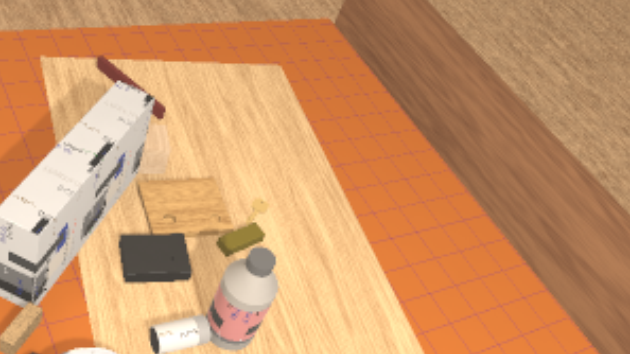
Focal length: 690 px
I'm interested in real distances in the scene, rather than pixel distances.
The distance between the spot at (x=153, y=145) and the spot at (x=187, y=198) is 8.3 cm.
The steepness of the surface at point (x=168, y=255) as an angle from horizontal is 0 degrees.
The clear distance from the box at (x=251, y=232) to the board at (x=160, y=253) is 4.6 cm.
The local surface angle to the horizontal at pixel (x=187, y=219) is 0 degrees.
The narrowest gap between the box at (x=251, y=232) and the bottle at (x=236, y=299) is 7.3 cm.
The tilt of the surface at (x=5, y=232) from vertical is 1 degree.
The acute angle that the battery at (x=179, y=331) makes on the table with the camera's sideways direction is 28 degrees.
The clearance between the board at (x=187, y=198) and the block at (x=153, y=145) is 2.0 cm.
